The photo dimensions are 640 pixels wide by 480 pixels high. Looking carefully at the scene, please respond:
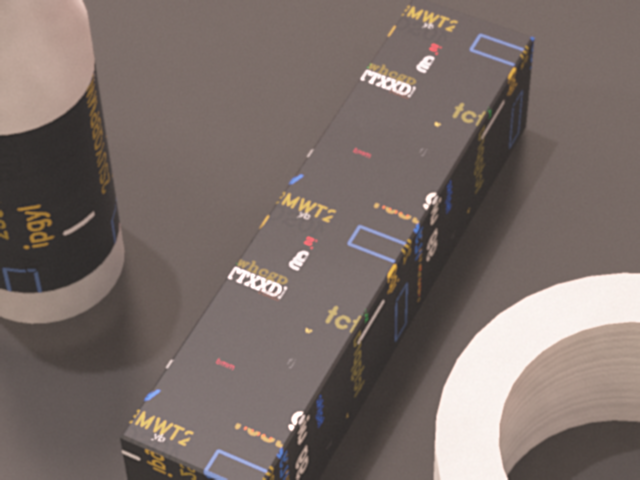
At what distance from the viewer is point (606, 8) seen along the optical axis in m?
0.68

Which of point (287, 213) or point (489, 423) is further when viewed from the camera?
point (287, 213)

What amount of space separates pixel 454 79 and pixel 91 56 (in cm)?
11.7

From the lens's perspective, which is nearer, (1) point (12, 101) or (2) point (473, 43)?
(1) point (12, 101)

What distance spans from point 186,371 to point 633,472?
130mm

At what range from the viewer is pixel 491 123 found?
60.1cm

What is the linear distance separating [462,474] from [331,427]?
5.8cm

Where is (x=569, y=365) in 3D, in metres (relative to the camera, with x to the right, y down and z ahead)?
(0.068, 0.034, 0.548)

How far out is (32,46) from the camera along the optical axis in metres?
0.52

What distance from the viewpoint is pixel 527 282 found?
1.991 feet

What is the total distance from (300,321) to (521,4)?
7.16 inches

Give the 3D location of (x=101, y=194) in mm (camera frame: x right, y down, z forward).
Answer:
(-62, -13, 577)

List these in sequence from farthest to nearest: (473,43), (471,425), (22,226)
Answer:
(473,43) > (22,226) > (471,425)

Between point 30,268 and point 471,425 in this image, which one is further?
point 30,268

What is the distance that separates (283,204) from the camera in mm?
572

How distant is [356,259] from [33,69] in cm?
10.5

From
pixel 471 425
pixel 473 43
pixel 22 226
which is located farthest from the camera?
pixel 473 43

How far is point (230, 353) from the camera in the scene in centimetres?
54.1

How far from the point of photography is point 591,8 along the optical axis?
67.7cm

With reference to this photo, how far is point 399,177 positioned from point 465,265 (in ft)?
0.15

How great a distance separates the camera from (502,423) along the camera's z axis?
0.53 meters

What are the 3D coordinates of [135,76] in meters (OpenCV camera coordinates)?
(-0.061, -0.054, 0.662)

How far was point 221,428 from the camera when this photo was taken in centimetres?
52.6
